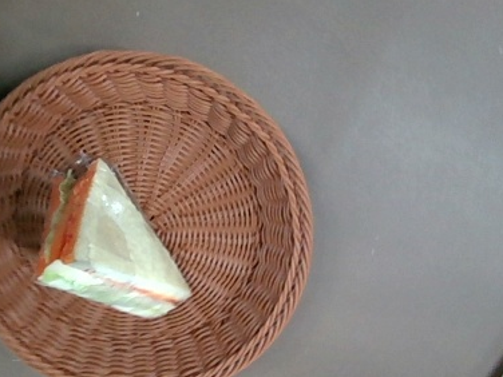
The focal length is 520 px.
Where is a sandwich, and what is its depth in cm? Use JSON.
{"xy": [103, 256], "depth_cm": 36.3}
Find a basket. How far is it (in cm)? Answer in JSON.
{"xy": [208, 165], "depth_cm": 43.8}
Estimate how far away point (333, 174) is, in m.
0.455
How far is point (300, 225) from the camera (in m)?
0.410
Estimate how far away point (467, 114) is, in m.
0.439
